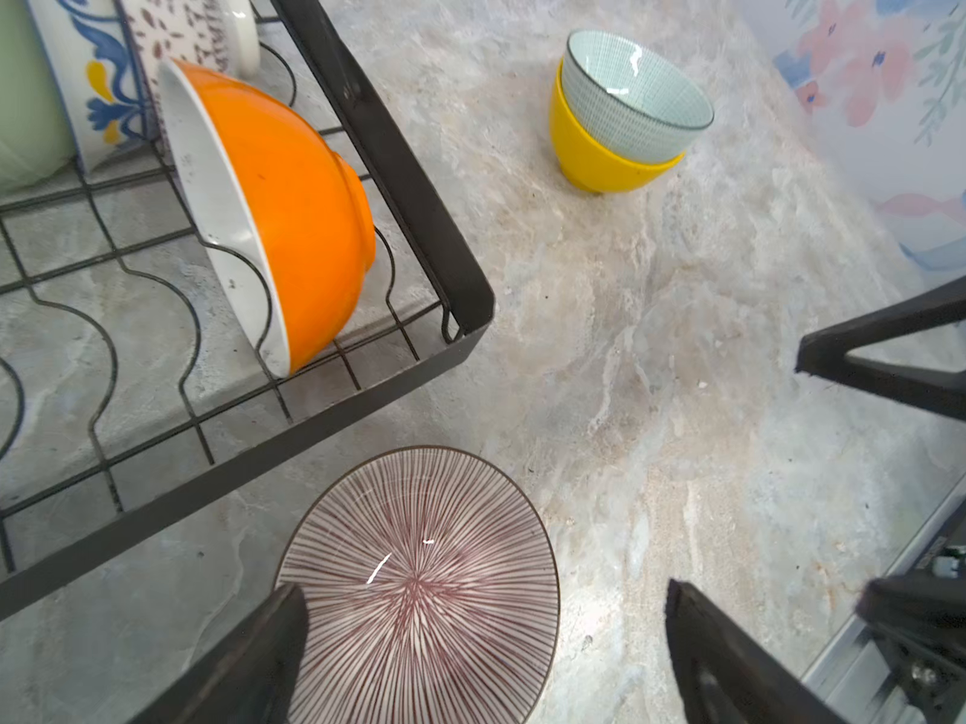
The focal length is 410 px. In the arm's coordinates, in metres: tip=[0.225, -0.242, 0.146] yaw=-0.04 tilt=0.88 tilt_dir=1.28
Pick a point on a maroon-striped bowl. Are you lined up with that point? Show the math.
Maroon-striped bowl: at (419, 584)
Where the gripper would land if it went straight down: (422, 569)
Offset right in the picture ≈ -0.001 m
Offset up in the picture ≈ -0.006 m
Picture right, in the arm's axes = (cos(yaw), sin(yaw)) = (cos(-0.04), sin(-0.04)) = (0.999, -0.040)
Picture up, in the arm's axes = (-sin(yaw), cos(yaw)) = (0.040, 0.999)
Move = offset right × picture right + offset up × picture up = -0.001 × (0.999, -0.040) + (-0.006) × (0.040, 0.999) = (-0.001, -0.006) m
Target = tip + move = (0.225, -0.242) + (-0.001, -0.006) = (0.224, -0.248) m
Distance to move = √((-0.001)² + (-0.006)²) = 0.006 m
Lined up (within 0.02 m)? 0.006 < 0.02, so yes
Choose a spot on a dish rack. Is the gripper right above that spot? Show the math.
Dish rack: at (412, 189)
Where the gripper would land if it went straight down: (422, 569)
Offset right in the picture ≈ -0.021 m
Offset up in the picture ≈ 0.176 m
Picture right, in the arm's axes = (cos(yaw), sin(yaw)) = (cos(-0.04), sin(-0.04)) = (0.999, -0.040)
Picture up, in the arm's axes = (-sin(yaw), cos(yaw)) = (0.040, 0.999)
Move = offset right × picture right + offset up × picture up = -0.021 × (0.999, -0.040) + 0.176 × (0.040, 0.999) = (-0.014, 0.177) m
Target = tip + move = (0.225, -0.242) + (-0.014, 0.177) = (0.211, -0.065) m
Distance to move = √((-0.014)² + 0.177²) = 0.178 m
Lined up (within 0.02 m)? 0.178 ≥ 0.02, so no
